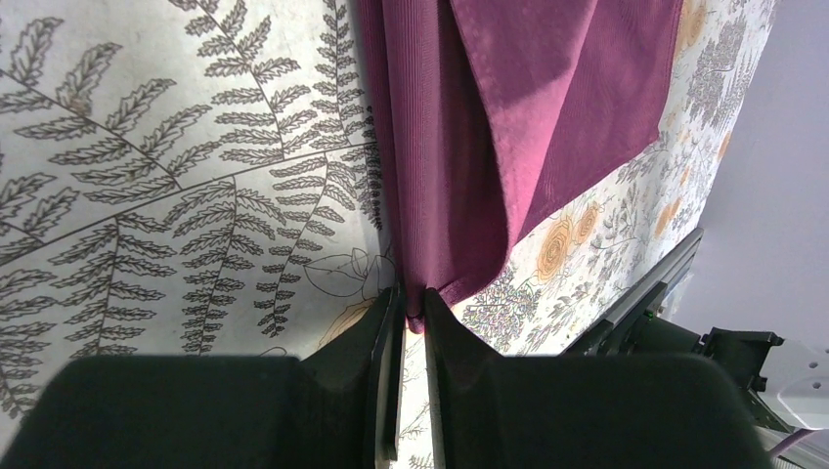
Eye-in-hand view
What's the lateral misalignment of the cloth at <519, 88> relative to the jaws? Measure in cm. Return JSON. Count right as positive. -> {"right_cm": 4.1}
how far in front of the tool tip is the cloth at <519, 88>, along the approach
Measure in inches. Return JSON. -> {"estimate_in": 2.5}
